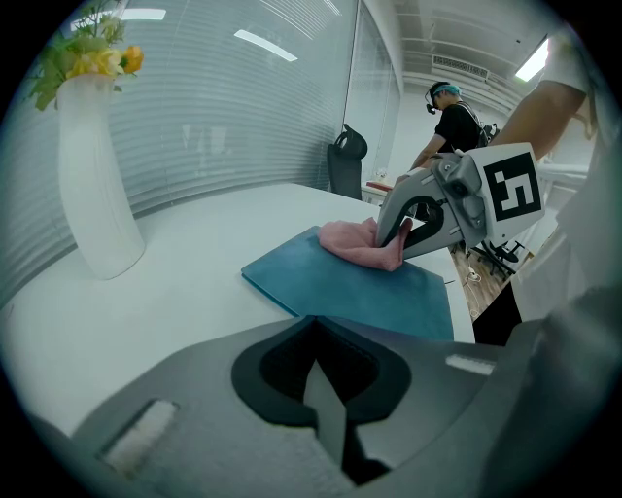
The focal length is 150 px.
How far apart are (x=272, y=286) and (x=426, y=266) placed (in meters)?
0.247

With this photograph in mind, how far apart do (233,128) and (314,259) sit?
50.6 centimetres

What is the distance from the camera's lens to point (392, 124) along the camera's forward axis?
1647 mm

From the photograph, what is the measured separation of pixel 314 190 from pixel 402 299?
20.92 inches

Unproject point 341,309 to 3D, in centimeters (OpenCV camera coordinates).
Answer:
(2.8, 5.8, 12.9)

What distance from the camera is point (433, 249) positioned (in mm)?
147

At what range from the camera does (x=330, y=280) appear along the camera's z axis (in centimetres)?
15.9

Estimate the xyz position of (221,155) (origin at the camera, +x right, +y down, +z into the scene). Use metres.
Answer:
(-0.287, -0.295, 0.378)

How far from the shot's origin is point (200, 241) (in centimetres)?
20.0

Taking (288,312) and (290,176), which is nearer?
(288,312)

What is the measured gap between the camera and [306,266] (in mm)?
172

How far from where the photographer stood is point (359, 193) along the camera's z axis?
0.956 m

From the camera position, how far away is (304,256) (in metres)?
0.189

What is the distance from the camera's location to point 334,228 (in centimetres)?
20.2

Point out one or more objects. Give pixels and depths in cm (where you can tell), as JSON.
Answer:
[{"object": "vase", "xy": [91, 185]}, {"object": "notebook", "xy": [340, 287], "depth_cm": 15.2}, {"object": "cloth", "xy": [355, 243], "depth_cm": 18.4}, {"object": "person", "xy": [453, 121]}]

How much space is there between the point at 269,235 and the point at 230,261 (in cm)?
8.1

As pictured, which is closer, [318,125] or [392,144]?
[318,125]

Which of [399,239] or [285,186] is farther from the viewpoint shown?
[285,186]
